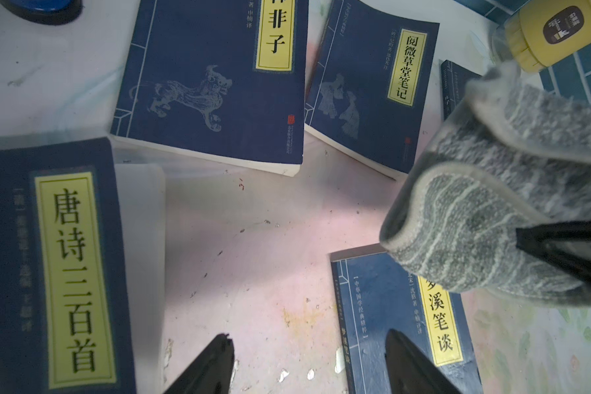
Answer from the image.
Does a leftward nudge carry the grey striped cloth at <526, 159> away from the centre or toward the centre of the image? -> toward the centre
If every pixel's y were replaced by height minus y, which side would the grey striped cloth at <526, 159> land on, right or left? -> right
